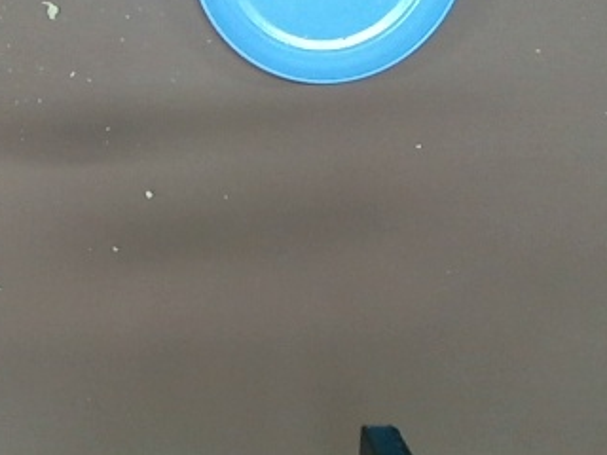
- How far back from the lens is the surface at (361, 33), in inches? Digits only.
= 21.9
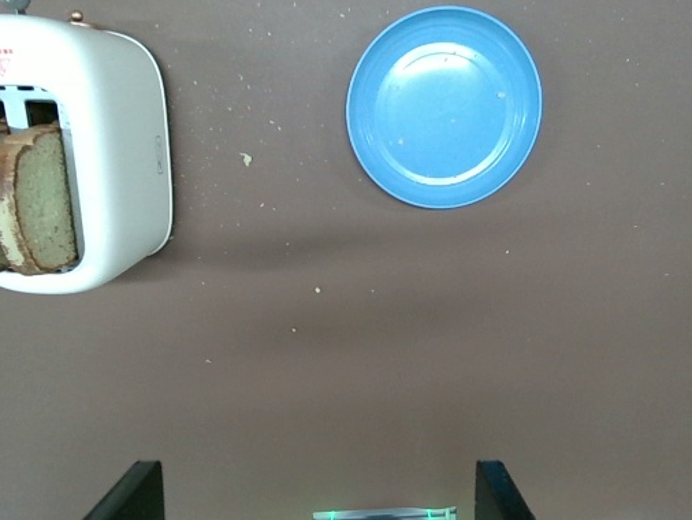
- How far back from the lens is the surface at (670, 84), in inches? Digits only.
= 21.7
